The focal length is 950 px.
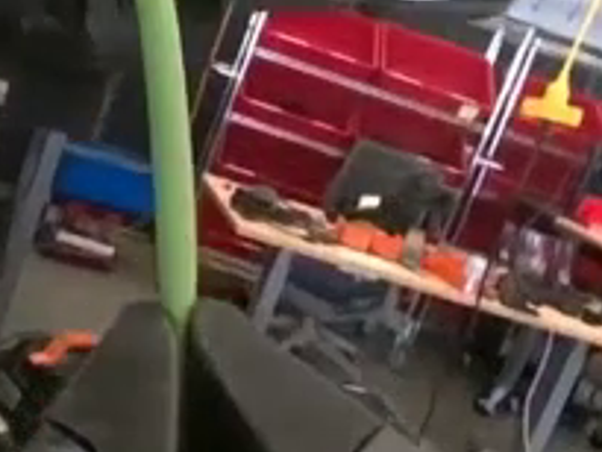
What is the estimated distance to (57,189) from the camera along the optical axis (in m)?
4.38

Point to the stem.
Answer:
(165, 127)

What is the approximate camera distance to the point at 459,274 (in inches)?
135.85

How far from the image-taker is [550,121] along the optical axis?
14.987 feet

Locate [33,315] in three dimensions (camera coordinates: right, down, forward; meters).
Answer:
(-1.028, 0.348, 3.539)

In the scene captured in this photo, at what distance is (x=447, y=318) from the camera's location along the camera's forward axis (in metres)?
4.92

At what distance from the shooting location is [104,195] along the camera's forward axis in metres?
4.42

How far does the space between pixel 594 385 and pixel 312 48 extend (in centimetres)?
187.4

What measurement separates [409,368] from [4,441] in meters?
2.89

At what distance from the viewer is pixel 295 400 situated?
3.23 inches

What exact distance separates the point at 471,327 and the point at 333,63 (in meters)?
1.49

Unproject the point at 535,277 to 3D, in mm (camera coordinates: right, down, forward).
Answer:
(818, 181, 3713)

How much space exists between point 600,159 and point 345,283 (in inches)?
52.74

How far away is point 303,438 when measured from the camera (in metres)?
0.07

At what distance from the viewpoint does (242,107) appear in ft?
14.19
